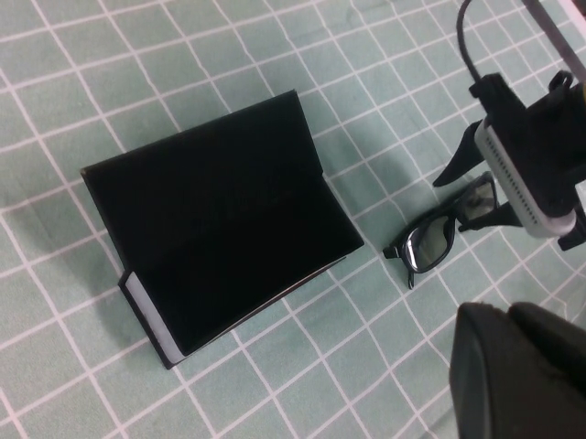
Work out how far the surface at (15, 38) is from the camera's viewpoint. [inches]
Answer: approximately 16.0 inches
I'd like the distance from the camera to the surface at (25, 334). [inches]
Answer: approximately 13.5 inches
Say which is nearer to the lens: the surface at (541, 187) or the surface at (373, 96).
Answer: the surface at (541, 187)
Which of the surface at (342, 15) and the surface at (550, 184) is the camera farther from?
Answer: the surface at (342, 15)
